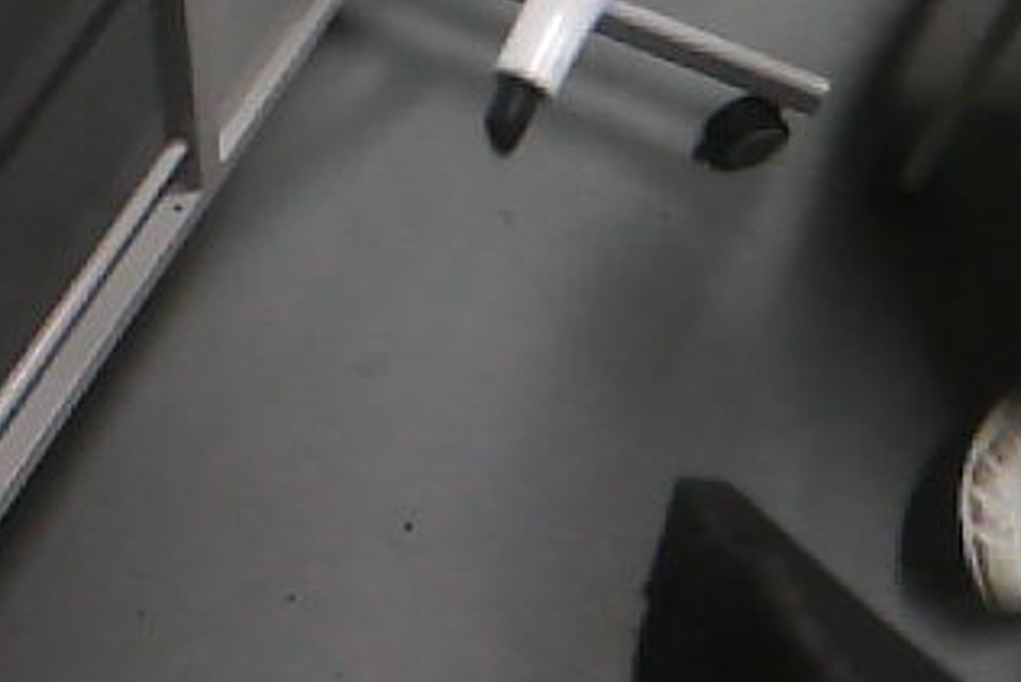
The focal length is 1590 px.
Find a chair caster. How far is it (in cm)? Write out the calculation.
Location: (747, 130)
Edge pixels: (703, 161), (778, 111)
Size in the image = √((778 - 703)² + (161 - 111)²) = 90 px
True size ≈ 7.0 cm
Distance from the camera = focal length · true size / size in the image = 1590 · 7.0 / 90 = 123.7 cm
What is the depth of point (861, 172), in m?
1.28
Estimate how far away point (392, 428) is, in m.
1.16
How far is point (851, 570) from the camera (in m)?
1.10
